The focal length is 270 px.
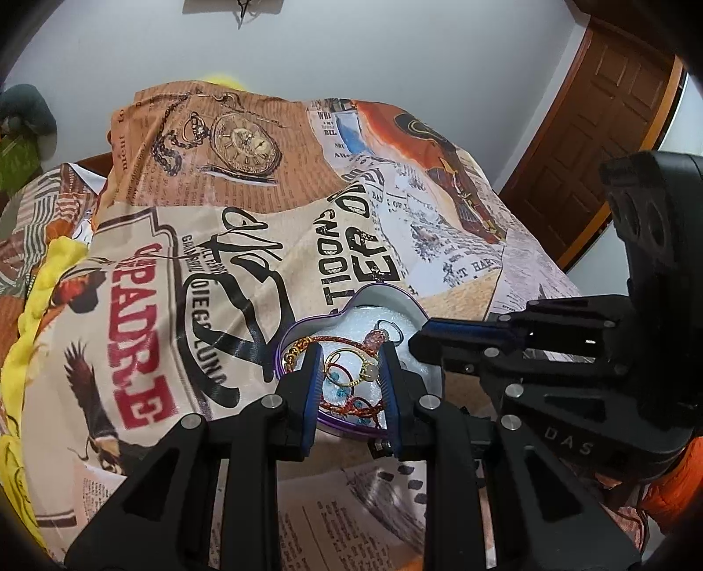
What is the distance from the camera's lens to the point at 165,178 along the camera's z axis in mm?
267

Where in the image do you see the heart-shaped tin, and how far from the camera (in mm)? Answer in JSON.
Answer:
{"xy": [286, 347], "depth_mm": 142}

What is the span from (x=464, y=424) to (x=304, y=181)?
15.94 inches

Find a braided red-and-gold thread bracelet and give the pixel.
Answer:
(347,339)

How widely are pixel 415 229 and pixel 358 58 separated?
3.849 ft

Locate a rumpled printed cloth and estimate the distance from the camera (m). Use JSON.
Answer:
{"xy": [176, 272], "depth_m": 0.165}

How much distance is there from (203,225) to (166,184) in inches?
3.27

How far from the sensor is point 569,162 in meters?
1.262

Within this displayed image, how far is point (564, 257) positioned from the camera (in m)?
0.970

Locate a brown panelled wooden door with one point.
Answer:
(606, 132)

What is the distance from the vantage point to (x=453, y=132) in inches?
56.43

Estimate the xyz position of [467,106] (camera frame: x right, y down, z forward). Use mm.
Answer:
(704, -1079, 1279)

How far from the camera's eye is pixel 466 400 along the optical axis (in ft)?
0.508

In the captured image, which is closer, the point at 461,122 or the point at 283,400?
the point at 283,400

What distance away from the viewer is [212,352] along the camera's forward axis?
0.146 meters

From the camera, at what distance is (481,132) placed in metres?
1.476

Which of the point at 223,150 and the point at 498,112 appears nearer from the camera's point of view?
the point at 223,150

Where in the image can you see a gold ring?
[352, 367]

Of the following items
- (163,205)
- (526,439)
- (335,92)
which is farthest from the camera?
(335,92)

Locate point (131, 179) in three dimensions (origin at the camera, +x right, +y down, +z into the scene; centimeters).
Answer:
(-28.0, -13.0, 23.7)

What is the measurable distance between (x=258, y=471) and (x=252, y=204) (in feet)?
1.102

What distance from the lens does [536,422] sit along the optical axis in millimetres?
65
